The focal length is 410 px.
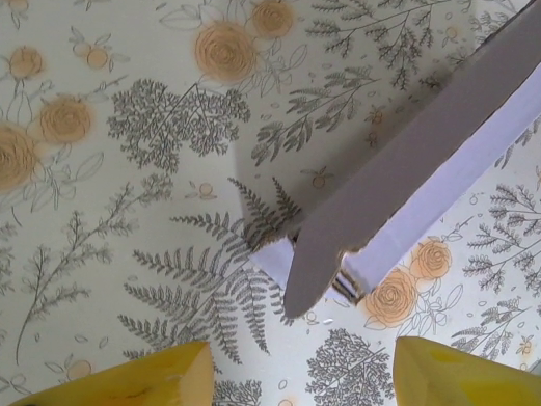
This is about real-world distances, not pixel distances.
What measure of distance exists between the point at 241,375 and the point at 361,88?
206mm

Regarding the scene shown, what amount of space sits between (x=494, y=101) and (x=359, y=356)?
187 mm

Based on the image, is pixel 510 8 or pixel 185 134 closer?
pixel 185 134

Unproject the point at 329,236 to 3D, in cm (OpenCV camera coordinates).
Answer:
(1.9, 1.1, 13.0)

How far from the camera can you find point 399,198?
125 millimetres

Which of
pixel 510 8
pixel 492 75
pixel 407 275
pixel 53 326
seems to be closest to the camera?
pixel 492 75

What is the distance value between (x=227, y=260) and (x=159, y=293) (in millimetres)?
45

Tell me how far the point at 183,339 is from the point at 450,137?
18.8 centimetres

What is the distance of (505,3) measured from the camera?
314mm

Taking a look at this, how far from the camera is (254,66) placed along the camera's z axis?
27.0cm

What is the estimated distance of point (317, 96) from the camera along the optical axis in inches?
10.86

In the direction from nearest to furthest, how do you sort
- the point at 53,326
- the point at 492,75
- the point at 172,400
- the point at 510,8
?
the point at 172,400, the point at 492,75, the point at 53,326, the point at 510,8

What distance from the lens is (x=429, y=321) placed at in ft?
0.892

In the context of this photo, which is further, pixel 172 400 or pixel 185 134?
pixel 185 134

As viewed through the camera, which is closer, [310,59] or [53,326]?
[53,326]

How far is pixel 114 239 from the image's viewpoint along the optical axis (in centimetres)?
24.3

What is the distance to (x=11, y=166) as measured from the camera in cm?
23.8

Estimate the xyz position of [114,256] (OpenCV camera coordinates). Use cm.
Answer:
(-9.1, 3.2, 24.2)

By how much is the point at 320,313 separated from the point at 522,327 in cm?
15.8

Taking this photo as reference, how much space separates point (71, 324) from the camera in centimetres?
23.3

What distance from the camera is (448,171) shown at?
5.08 inches

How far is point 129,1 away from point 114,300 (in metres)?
0.184

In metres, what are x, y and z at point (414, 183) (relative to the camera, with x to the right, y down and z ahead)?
(0.046, -0.006, 0.127)
